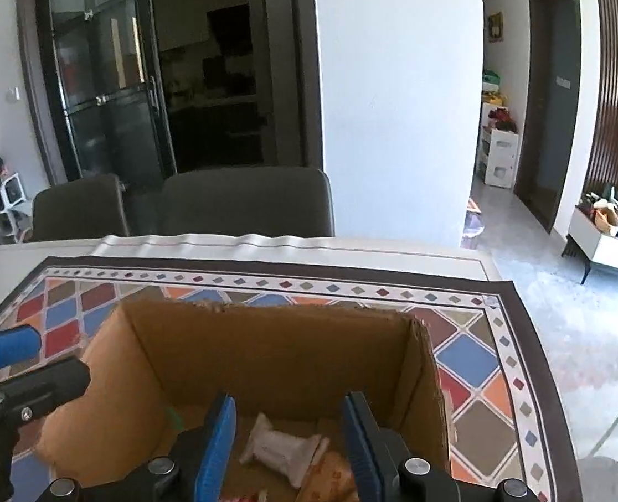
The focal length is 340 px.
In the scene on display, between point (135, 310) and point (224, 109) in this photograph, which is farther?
point (224, 109)

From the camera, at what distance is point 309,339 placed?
23.9 cm

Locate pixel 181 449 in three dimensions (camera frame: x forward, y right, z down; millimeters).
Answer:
(77, -35, 53)

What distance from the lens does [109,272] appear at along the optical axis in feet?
1.833

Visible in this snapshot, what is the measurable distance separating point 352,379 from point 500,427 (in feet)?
0.602

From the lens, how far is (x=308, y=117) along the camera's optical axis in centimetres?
121.0

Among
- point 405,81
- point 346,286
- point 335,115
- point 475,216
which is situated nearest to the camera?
point 346,286

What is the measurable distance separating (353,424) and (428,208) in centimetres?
134.7

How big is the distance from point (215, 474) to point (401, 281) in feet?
1.509

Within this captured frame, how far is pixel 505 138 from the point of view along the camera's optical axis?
281.8 cm

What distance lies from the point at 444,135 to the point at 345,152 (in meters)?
0.385

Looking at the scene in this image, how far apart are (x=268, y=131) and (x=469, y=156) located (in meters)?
0.882

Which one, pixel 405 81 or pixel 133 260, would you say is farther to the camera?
pixel 405 81

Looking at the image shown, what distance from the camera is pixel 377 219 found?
138.6 centimetres

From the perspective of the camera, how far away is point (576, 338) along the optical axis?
1.307m

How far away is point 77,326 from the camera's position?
42.9 cm

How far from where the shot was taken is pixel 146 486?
0.188ft

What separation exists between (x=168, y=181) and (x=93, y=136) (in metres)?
1.275

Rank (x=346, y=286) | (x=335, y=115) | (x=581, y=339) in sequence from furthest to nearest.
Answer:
(x=581, y=339)
(x=335, y=115)
(x=346, y=286)

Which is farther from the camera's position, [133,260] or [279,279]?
[133,260]

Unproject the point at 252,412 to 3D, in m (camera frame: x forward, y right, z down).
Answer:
(0.295, -0.053, 0.152)

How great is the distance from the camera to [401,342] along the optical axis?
0.230 meters

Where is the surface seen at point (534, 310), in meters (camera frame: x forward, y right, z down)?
(1.501, 1.194, 0.256)
